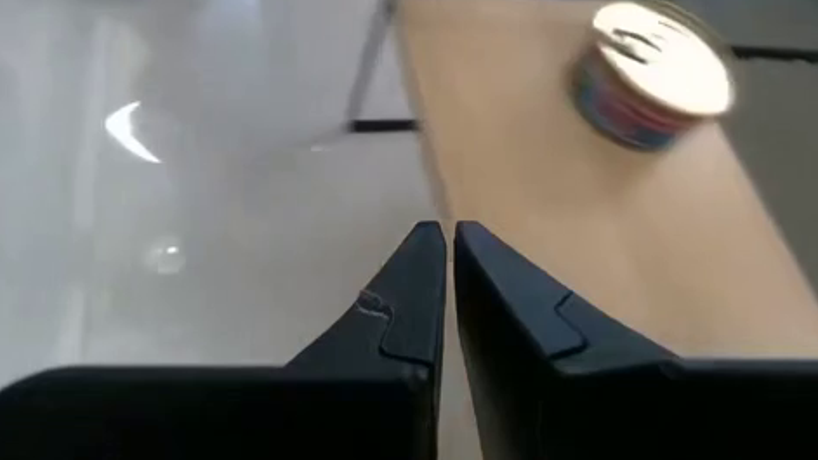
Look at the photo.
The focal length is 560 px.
- breadth of the gold-lidded tin @ (653,80): 80 millimetres
- the gold-lidded tin @ (653,80) depth value: 294 millimetres
